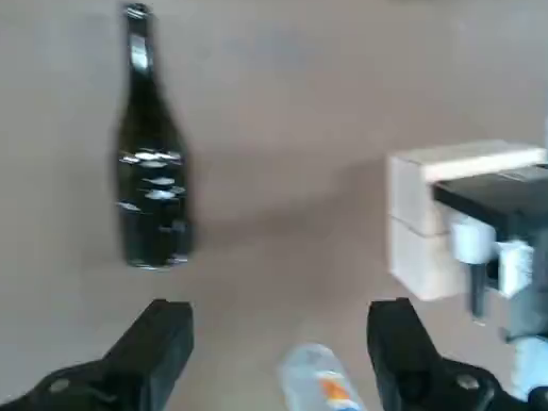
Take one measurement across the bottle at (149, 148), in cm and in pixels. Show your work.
Real size ≈ 29.5 cm
Edge pixels: (140, 5), (158, 268)
Apparent size = √((158 - 140)² + (268 - 5)²) = 264 px
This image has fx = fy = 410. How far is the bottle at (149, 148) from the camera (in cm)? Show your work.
Distance = focal length · real size / apparent size = 410 · 29.5 / 264 = 45.8 cm
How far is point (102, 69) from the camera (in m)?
0.48
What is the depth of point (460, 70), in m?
0.63
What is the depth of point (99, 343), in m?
0.55
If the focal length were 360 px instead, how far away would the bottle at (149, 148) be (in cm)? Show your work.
Distance = focal length · real size / apparent size = 360 · 29.5 / 264 = 40.2 cm
